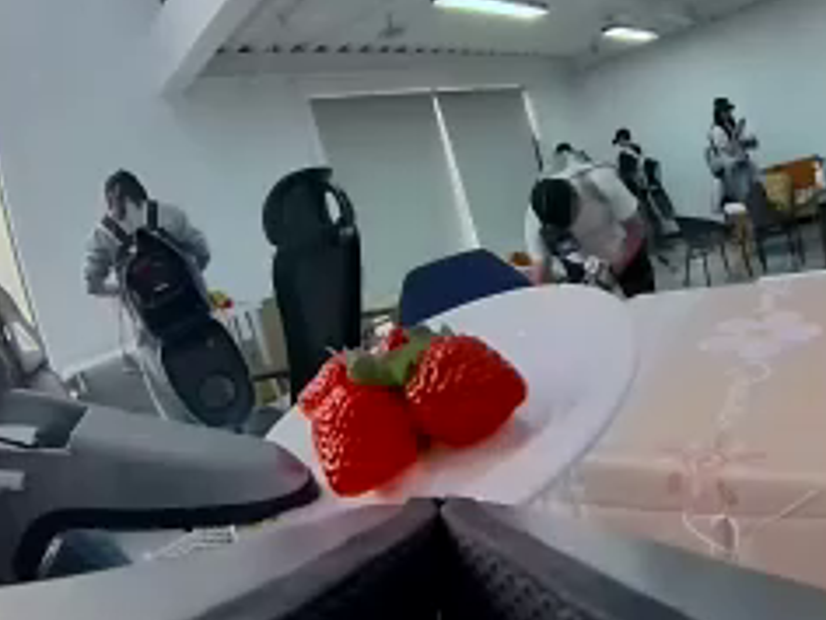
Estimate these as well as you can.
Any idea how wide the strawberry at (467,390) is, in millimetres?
34 mm
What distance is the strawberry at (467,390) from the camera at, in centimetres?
15.0 cm
